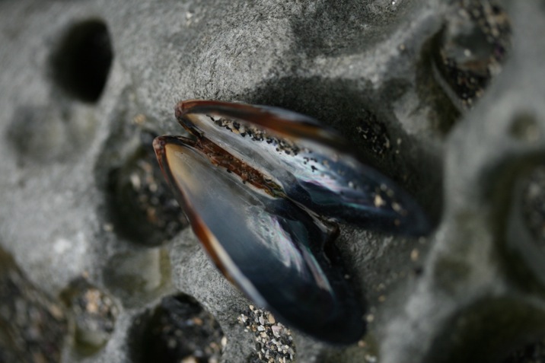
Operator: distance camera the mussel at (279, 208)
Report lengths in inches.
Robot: approx. 6.6 in
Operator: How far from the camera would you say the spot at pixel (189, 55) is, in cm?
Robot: approx. 19.0 cm
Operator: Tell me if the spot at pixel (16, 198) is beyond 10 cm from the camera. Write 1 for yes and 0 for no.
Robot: 1
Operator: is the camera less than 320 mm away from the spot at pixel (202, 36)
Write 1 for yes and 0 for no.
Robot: 1
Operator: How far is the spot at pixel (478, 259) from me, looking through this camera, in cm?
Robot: approx. 15.4 cm
